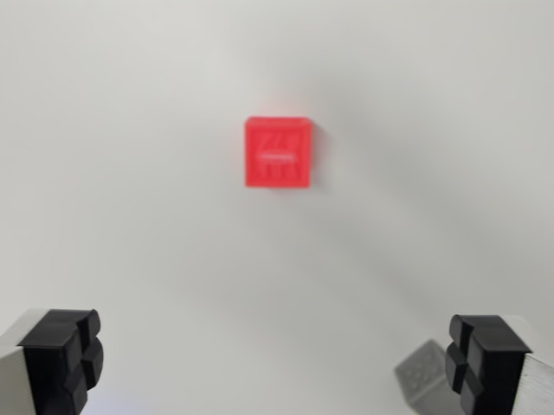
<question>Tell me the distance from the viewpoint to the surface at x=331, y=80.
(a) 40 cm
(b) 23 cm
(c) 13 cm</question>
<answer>a</answer>
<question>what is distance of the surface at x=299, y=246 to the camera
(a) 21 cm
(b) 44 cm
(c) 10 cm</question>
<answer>b</answer>
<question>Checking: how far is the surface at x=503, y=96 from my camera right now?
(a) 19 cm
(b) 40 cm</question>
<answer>b</answer>
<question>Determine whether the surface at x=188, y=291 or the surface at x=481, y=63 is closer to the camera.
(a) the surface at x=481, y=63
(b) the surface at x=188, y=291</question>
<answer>a</answer>
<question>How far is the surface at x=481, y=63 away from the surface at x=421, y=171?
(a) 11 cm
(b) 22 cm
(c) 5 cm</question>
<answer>a</answer>
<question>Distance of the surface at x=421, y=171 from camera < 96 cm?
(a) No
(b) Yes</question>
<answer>b</answer>
